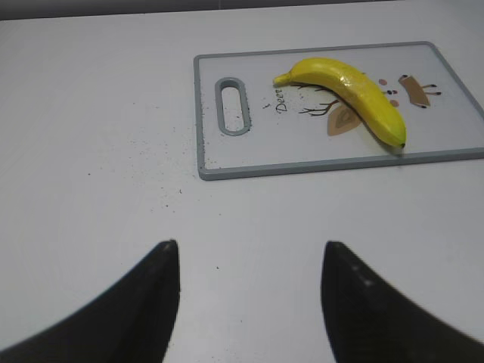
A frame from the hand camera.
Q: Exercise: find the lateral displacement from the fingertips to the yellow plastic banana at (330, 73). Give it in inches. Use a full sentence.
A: The left/right gap between the gripper fingers and the yellow plastic banana measures 4.2 in right.
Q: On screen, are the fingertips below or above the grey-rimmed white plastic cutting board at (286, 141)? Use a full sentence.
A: The fingertips appear below the grey-rimmed white plastic cutting board at (286, 141) in the photo.
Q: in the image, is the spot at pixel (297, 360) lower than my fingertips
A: Yes.
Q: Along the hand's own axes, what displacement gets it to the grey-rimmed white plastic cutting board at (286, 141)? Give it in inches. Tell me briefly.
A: It's 1.9 in right, 2.1 in down and 13.2 in forward.
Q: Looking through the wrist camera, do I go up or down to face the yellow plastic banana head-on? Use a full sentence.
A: For pointing at the yellow plastic banana, the required shift in the wrist image is up.
